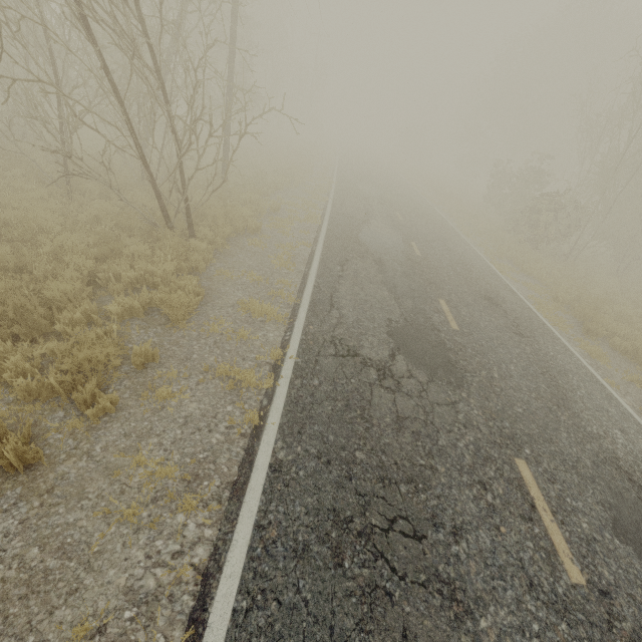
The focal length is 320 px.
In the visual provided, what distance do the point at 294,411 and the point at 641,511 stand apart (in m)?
5.09

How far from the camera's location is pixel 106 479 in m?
3.45

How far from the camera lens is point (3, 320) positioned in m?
5.00

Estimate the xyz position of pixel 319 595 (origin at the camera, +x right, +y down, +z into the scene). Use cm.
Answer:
(-1, 248, 290)

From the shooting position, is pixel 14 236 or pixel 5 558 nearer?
pixel 5 558

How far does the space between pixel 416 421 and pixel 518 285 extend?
10.5m

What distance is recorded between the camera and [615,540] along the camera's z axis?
4.02 metres

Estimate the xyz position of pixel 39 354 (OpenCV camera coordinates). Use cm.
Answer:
(-405, 48, 462)

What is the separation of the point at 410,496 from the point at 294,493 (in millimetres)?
1411

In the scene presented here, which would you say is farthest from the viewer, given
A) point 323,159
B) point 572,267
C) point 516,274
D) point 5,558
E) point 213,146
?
point 323,159

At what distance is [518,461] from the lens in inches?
184

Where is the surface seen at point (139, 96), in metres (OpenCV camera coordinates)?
(-5.24, -6.49, 9.30)

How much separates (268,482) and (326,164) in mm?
29728

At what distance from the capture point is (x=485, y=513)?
3891 millimetres

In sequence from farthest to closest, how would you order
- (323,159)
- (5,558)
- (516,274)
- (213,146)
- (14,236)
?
(323,159)
(213,146)
(516,274)
(14,236)
(5,558)

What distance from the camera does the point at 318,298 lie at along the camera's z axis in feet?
24.7

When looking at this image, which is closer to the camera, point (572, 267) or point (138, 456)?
point (138, 456)

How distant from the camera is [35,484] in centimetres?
326

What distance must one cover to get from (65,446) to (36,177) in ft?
30.3

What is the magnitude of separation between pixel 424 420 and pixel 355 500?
181cm

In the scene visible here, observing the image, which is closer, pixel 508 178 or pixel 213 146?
pixel 213 146

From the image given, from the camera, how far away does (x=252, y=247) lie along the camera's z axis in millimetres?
9500

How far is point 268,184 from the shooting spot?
15.5 meters
